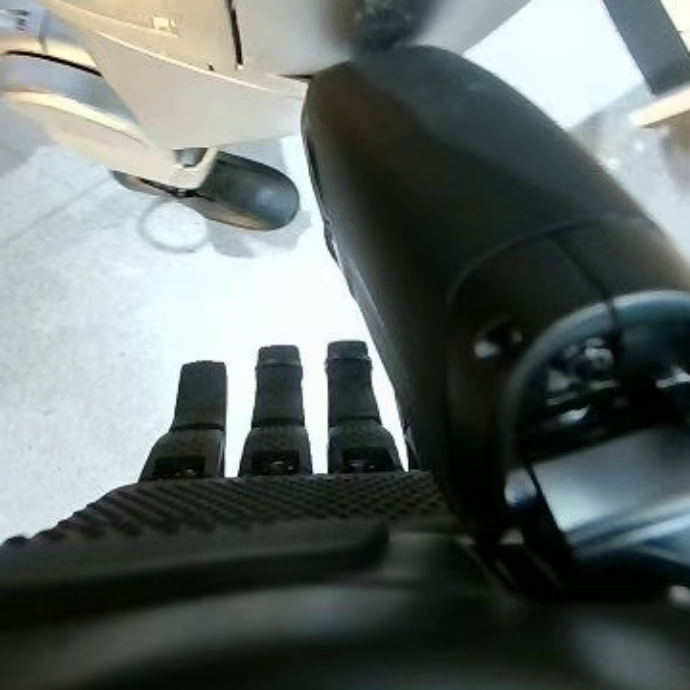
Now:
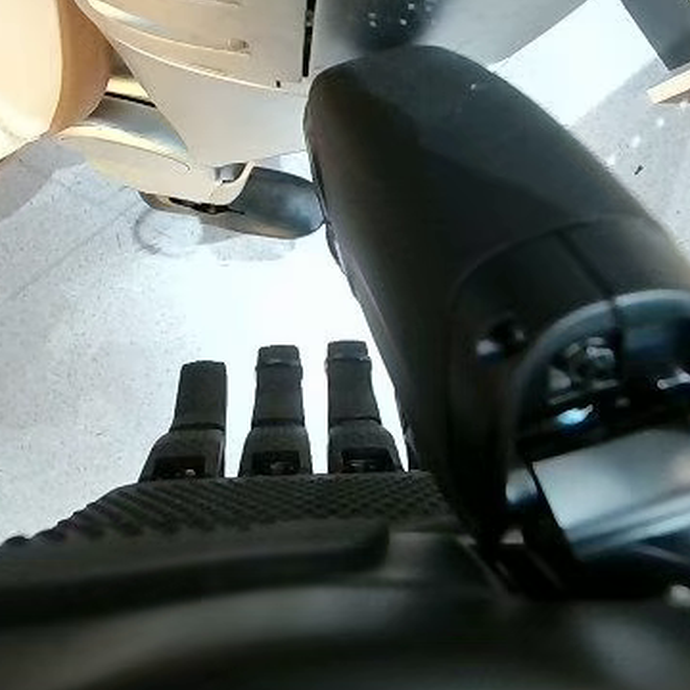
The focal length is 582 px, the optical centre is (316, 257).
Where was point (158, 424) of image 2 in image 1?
[109, 407]
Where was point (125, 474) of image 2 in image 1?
[71, 455]
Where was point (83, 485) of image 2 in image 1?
[26, 464]
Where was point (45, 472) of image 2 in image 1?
out of view
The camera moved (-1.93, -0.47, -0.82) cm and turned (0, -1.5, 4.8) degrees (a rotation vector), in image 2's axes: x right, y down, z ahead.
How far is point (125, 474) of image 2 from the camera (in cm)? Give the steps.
Match in image 1: (71, 455)
Lens distortion: small
With the camera's turn undone = (71, 455) rotated by (0, 1.5, -4.8) degrees = (106, 472)
Parallax in x = 106 - 125 = -19 px
Pixels from centre = 106 - 316 = -210 px
Depth = (focal length × move right - pixels from centre × move ahead) / parallax = (582 × (-1.93) - (-210) × (-0.82)) / (-19) = (-1123.26 - 172.2) / (-19) = -1295.46 / (-19) = 68.2 cm
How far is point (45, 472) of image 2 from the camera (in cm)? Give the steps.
Match in image 1: out of view, so can't triangulate
Depth ≈ 67.7 cm
